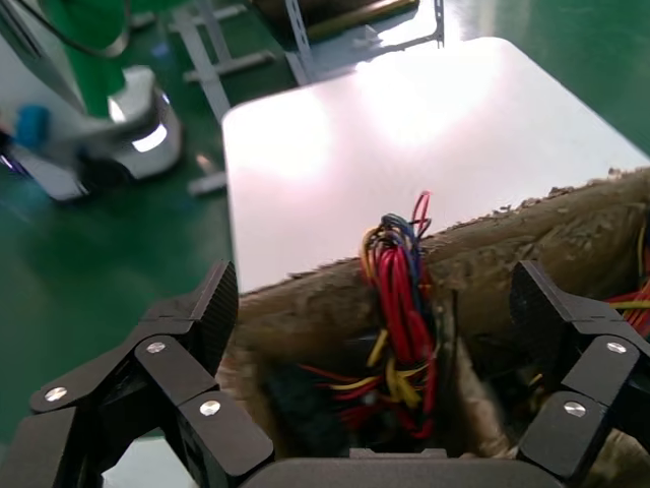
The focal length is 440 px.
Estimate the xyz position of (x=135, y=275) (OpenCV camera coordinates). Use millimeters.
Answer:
(-645, 106, 1539)

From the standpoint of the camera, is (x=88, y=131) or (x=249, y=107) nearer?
(x=249, y=107)

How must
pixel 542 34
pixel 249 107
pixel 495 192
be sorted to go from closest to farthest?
pixel 495 192 → pixel 249 107 → pixel 542 34

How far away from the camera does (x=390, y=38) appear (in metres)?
1.475

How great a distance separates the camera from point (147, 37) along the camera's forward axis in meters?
3.018

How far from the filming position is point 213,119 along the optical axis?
2.060m

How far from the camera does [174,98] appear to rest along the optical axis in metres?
2.315

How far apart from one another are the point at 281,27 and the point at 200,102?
2.691ft

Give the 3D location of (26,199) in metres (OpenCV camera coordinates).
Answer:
(-1.352, -0.200, 2.062)

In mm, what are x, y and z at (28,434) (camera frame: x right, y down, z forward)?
(-55, 35, 84)

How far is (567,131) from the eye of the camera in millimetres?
631

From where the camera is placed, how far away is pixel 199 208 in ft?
5.473

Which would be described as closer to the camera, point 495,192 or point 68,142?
point 495,192

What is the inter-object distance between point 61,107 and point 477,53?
1.430 meters

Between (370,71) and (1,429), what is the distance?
4.578 feet

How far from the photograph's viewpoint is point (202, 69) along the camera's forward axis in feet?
4.371

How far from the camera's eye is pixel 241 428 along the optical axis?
0.082 m

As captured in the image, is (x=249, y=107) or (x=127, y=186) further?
(x=127, y=186)

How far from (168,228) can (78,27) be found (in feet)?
2.299

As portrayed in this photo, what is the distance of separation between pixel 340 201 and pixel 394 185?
82 millimetres

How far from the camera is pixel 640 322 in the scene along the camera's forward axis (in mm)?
201

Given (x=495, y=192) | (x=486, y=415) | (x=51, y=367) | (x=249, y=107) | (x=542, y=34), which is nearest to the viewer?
(x=486, y=415)

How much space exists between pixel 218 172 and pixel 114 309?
0.644 metres
